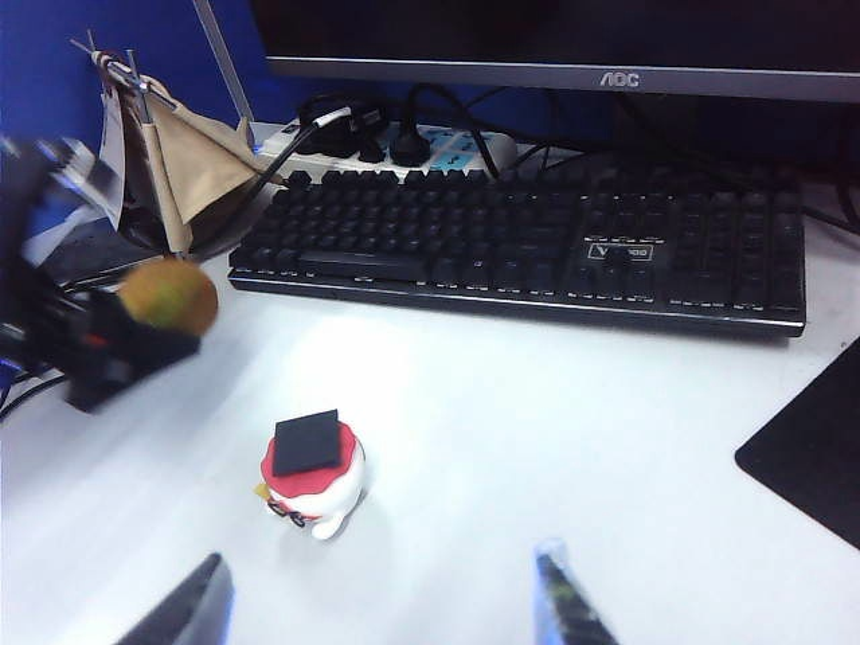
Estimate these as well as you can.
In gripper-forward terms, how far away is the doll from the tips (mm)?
Approximately 166 millimetres

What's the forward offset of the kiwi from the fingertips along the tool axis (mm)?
Approximately 245 millimetres

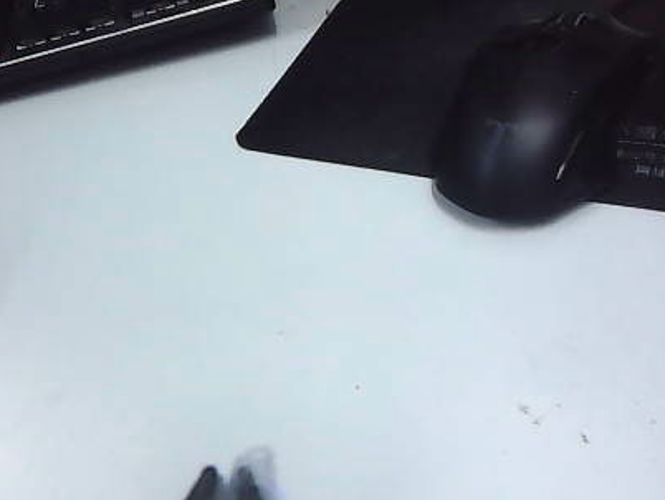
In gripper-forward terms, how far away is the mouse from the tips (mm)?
Approximately 173 millimetres

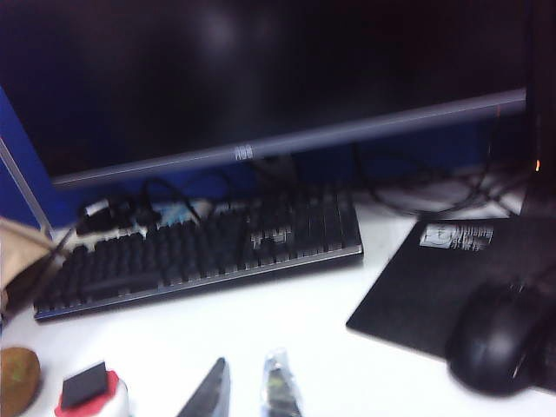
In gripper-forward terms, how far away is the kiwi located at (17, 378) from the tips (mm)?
Approximately 171 millimetres

